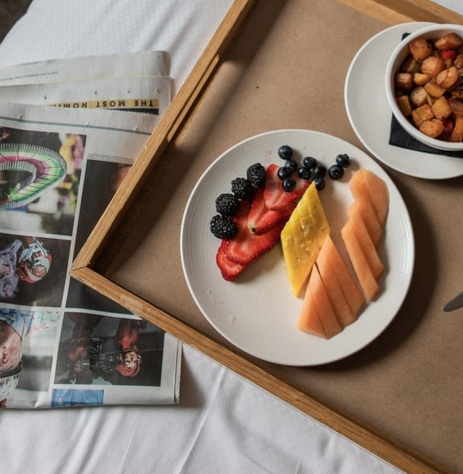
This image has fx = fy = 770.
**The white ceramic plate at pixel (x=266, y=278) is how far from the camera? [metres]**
Around 0.806 m.

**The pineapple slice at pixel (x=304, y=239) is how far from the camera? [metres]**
Around 0.795 m.

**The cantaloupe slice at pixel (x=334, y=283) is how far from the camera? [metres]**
Around 0.794 m.

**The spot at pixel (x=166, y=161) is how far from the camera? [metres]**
Around 0.843 m.

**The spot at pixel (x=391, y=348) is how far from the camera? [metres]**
Around 0.800 m.

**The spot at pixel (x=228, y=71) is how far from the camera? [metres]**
Around 0.865 m.

